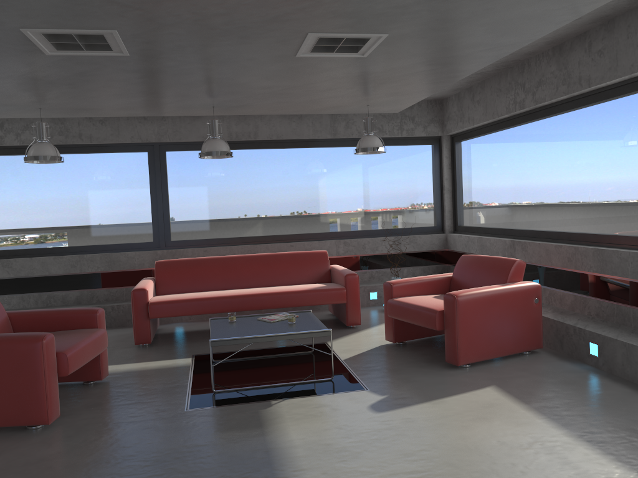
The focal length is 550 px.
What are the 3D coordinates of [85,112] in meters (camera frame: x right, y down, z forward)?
(-2.62, -1.41, 6.19)

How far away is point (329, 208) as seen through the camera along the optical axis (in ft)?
27.1

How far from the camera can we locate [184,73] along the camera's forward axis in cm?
464

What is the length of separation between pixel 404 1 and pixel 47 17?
2.07 meters

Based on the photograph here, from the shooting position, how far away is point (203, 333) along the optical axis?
668cm

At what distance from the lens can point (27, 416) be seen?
12.6 feet

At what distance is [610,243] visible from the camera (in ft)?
17.0

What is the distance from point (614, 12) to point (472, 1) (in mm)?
2158

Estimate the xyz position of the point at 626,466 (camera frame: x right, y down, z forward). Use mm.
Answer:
(1658, 1228, 2980)

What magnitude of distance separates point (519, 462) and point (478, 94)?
531cm

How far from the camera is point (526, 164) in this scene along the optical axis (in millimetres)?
6579

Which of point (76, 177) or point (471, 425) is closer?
point (471, 425)

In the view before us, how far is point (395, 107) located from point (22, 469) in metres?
5.35

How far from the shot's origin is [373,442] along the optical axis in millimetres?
3427

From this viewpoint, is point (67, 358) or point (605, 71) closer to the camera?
point (67, 358)

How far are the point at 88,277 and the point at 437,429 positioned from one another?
559 cm

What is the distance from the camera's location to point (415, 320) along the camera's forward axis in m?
5.14

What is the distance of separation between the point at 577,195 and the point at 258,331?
11.6 feet

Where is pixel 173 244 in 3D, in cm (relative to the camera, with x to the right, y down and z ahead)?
(-205, 8, 779)

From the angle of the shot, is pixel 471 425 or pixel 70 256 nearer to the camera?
pixel 471 425

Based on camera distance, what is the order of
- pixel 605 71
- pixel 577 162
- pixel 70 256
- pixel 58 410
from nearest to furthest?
pixel 58 410 < pixel 605 71 < pixel 577 162 < pixel 70 256

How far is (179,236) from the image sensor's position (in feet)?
25.8

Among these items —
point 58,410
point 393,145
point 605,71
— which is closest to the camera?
point 58,410
